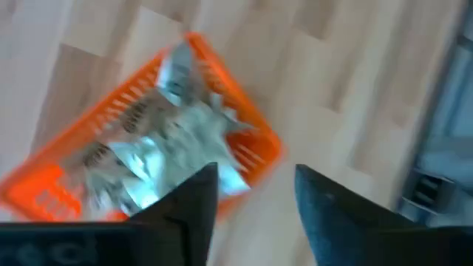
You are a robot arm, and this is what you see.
How far is the orange bin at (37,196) from the tool's pointing line, up or down, in the wrist camera image?
Answer:
down 3.1 centimeters
Approach-axis distance from fingertips to the orange bin, please.
Answer:
2.8 centimeters
